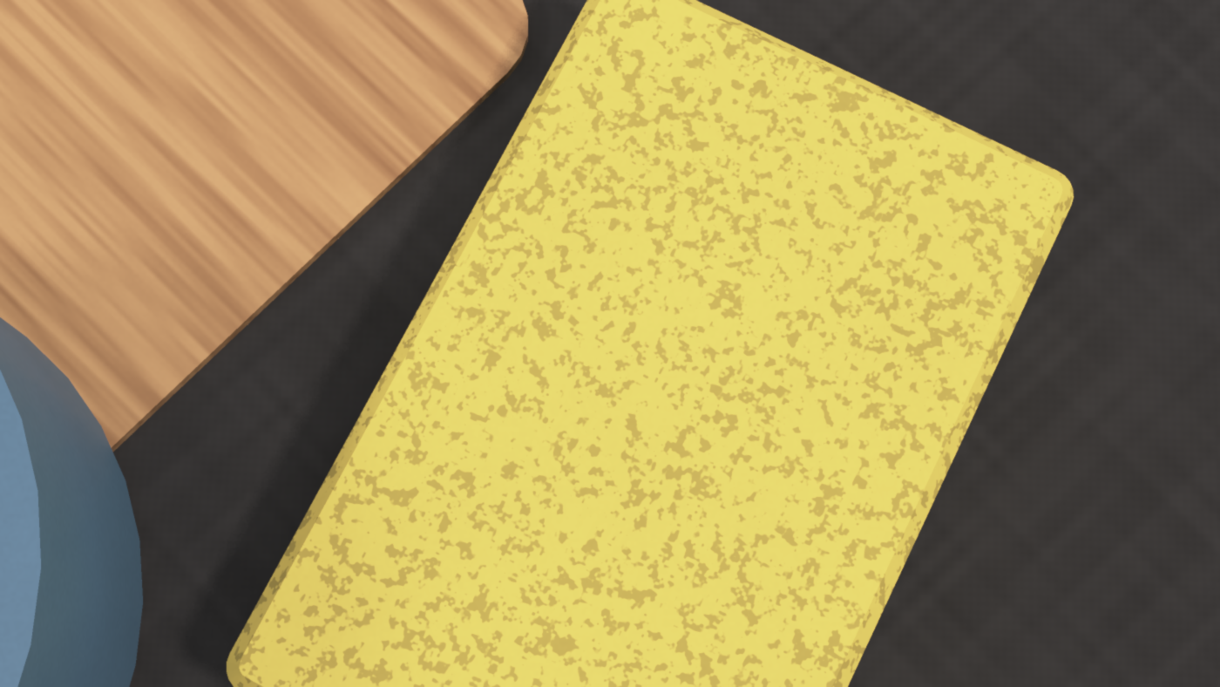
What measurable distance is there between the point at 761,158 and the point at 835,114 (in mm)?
12

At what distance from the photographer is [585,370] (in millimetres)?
233

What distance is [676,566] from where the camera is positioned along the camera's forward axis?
0.227 m

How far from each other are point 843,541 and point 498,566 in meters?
0.045

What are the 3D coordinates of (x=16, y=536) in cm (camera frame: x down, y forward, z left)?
(2.2, 20.5, 6.9)

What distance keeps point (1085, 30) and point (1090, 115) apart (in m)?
0.014

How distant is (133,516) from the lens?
0.831 feet

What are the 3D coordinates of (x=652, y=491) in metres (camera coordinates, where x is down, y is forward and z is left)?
(0.019, 0.230, -0.006)

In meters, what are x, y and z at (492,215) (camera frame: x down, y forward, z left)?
(-0.017, 0.238, 0.016)

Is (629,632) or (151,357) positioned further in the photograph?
(151,357)

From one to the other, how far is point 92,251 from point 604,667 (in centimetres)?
10.1

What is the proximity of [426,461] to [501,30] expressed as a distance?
7.6cm

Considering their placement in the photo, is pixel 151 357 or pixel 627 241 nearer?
pixel 627 241

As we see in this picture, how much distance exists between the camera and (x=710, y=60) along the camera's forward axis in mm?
243

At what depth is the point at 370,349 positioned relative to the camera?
0.859 feet

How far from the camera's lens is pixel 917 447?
0.759 ft

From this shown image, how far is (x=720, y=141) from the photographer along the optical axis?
24.1cm

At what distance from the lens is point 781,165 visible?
240 millimetres

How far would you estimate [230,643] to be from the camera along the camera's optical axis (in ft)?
0.826

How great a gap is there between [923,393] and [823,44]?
67 millimetres
